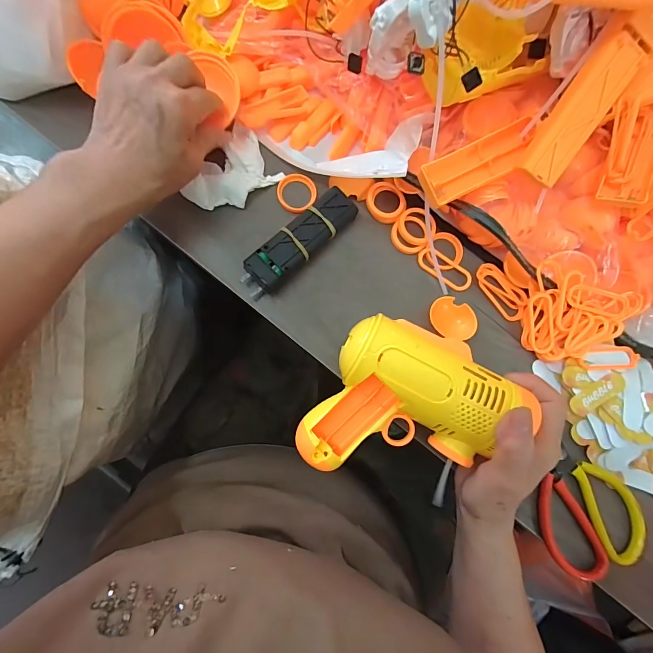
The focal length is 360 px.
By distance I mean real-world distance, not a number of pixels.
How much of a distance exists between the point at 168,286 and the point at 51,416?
0.591ft

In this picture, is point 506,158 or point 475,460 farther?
point 506,158

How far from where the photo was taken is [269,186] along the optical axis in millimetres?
332

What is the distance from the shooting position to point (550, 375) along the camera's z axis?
0.328m

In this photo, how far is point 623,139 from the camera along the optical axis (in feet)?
0.905

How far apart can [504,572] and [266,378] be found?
1.074ft

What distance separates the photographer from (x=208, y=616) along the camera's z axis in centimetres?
16.1

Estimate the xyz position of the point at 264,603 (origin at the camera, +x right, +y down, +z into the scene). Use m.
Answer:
(-0.032, 0.141, 0.176)

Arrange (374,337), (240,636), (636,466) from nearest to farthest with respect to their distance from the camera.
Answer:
(240,636) < (374,337) < (636,466)

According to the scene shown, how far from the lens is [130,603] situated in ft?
0.525

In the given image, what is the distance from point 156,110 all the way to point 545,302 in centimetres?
33.3

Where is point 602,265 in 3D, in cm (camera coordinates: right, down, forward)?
(23.8, -5.1, 31.0)

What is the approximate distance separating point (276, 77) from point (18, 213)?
0.241 metres

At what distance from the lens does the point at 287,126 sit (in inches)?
13.47

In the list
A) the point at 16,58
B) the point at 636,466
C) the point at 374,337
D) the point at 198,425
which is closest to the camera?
the point at 374,337

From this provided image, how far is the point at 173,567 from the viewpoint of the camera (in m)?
0.184

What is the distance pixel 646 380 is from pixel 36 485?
519 millimetres

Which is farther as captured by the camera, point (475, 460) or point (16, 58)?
point (16, 58)

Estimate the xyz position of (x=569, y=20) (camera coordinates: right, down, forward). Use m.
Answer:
(0.168, -0.211, 0.258)

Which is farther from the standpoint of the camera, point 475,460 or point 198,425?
point 198,425

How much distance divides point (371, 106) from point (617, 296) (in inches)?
10.79

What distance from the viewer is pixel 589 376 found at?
1.039 feet

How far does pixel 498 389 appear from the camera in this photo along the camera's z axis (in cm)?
24.3
